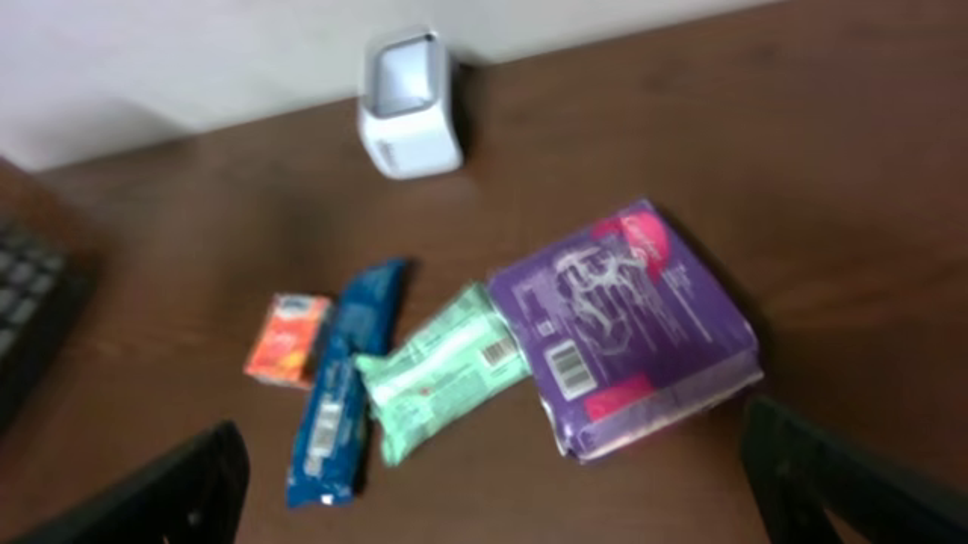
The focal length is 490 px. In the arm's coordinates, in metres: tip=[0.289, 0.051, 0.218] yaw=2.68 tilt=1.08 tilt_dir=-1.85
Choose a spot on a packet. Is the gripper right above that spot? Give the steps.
Packet: pixel (459, 363)
Spot straight below the gripper: below the picture
Offset right in the picture: about -0.080 m
Offset up in the picture: about 0.114 m
Picture right, in the arm's axes = (cos(yaw), sin(yaw)) = (cos(2.68), sin(2.68)) = (-0.895, 0.445)
Picture up, in the arm's axes = (-sin(yaw), cos(yaw)) = (-0.445, -0.895)
Move = offset right * picture right + offset up * picture up = -0.080 * (-0.895, 0.445) + 0.114 * (-0.445, -0.895) = (0.021, -0.138) m
Target = tip + move = (0.289, 0.051) + (0.021, -0.138) = (0.310, -0.087) m
Distance to move = sqrt(0.021^2 + (-0.138)^2) = 0.140 m
Lined up (within 0.02 m)? 0.140 >= 0.02, so no
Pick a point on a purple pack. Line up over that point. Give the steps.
Purple pack: pixel (632, 333)
Spot straight below the gripper: below the picture
Offset right in the picture: about 0.034 m
Offset up in the picture: about 0.105 m
Picture right, in the arm's axes = (cos(yaw), sin(yaw)) = (cos(2.68), sin(2.68)) = (-0.895, 0.445)
Picture up, in the arm's axes = (-sin(yaw), cos(yaw)) = (-0.445, -0.895)
Move = offset right * picture right + offset up * picture up = 0.034 * (-0.895, 0.445) + 0.105 * (-0.445, -0.895) = (-0.077, -0.079) m
Target = tip + move = (0.289, 0.051) + (-0.077, -0.079) = (0.212, -0.028) m
Distance to move = sqrt((-0.077)^2 + (-0.079)^2) = 0.110 m
Lined up before the move (within 0.02 m)? 0.110 >= 0.02, so no
